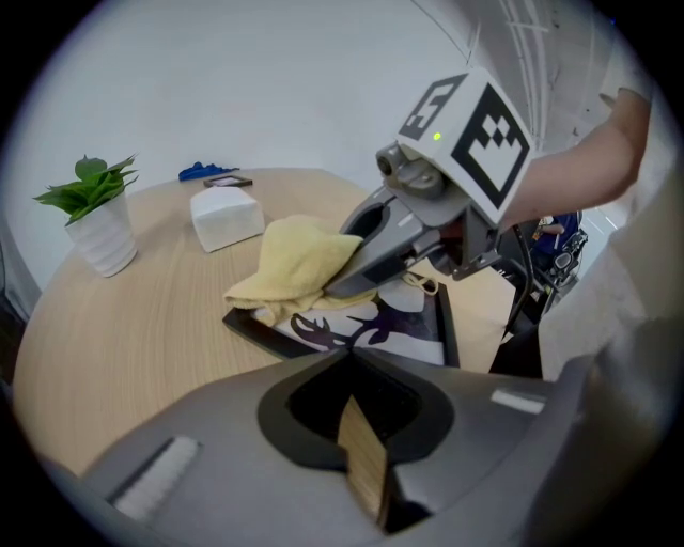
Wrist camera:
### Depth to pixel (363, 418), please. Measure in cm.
10 cm

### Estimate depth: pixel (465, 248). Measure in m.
0.09 m

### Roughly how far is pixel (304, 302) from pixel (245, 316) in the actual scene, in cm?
5 cm

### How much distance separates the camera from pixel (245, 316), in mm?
121 mm

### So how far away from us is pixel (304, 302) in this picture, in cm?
14 cm

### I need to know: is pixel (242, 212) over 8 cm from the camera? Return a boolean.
true

